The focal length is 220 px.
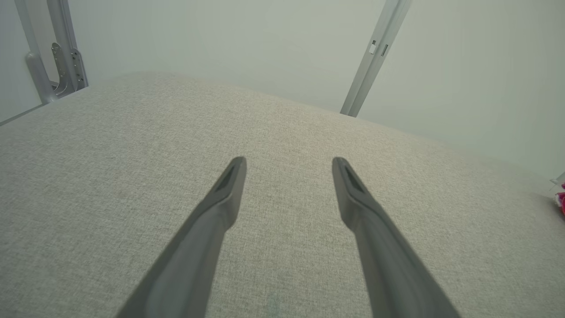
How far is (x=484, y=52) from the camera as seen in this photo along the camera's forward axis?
2.077 feet

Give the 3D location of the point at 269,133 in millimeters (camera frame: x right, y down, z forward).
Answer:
(-18, -30, 302)

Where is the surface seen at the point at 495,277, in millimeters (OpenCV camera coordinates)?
(207, 120, 199)

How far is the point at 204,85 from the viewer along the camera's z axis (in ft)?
1.232

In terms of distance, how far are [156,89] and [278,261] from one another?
30.7 centimetres

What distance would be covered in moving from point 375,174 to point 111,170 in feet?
0.953

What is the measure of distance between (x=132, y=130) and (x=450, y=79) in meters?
0.887

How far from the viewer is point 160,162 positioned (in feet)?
0.705

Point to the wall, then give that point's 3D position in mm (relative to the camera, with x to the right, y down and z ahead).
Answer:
(265, 40), at (-53, -344, 645)

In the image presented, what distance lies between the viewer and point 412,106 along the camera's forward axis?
77.3 cm

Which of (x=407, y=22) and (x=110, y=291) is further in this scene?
(x=407, y=22)

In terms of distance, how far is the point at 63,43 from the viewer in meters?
0.593

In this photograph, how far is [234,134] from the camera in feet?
0.913

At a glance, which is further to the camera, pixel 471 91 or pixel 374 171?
pixel 471 91

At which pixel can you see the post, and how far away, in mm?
[375, 57], 668 mm

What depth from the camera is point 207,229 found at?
72 mm

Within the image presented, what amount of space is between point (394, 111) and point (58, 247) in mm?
889

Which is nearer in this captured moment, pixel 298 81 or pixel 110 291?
pixel 110 291

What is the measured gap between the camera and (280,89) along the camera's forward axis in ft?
2.461
